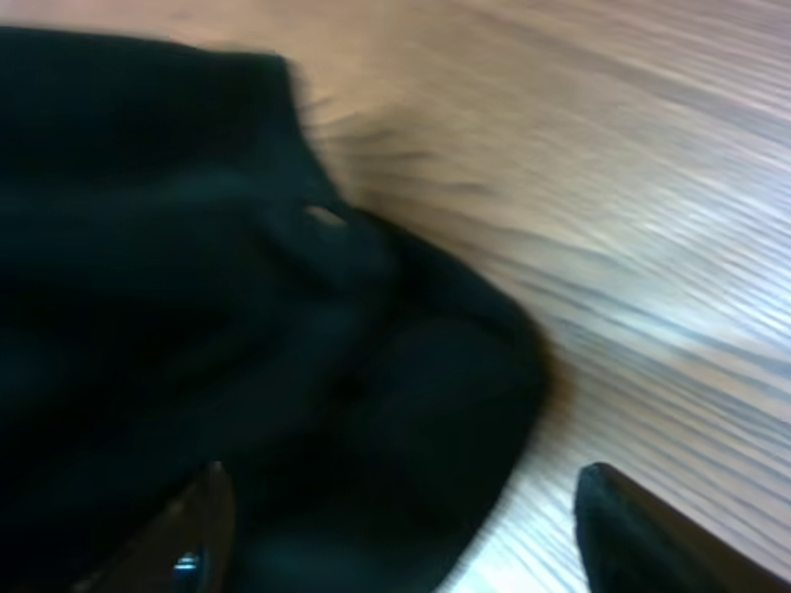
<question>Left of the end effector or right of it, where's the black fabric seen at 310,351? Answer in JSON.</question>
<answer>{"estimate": "left"}</answer>
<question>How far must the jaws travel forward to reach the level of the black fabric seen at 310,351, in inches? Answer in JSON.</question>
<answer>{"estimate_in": 7.7}</answer>
